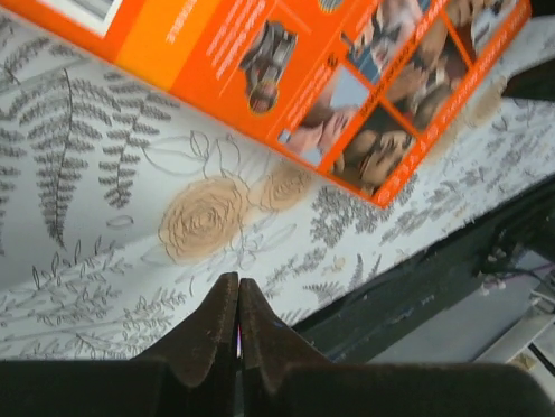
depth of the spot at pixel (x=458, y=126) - 259mm
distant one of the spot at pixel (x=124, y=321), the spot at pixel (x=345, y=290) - The spot at pixel (x=345, y=290)
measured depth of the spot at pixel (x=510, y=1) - 169mm
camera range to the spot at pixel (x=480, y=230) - 399mm
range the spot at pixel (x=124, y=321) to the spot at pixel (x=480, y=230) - 331mm
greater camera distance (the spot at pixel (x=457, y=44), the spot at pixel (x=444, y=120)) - The spot at pixel (x=444, y=120)
